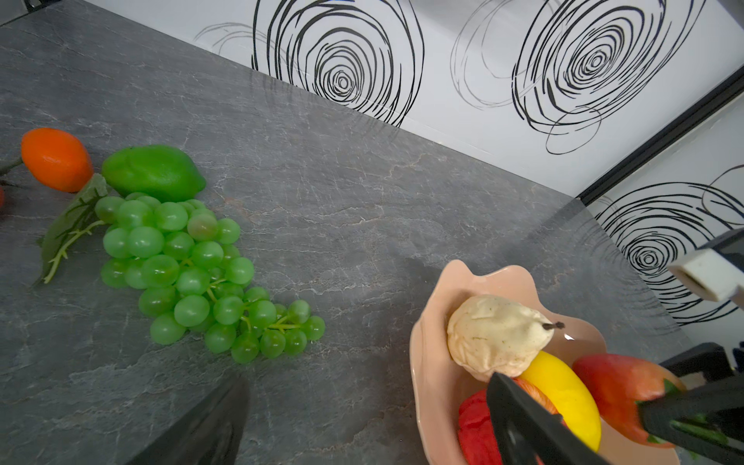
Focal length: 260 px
(1) In the camera image, which side of the grapes is the gripper on: left or right?
Solution: Right
(2) If you use the strawberry at 620,386 as a reference, is the grapes on the left or the right in the photo?
Solution: Left
(3) In image coordinates, must the grapes move up or down to reach the strawberry at 620,386?
Solution: Down
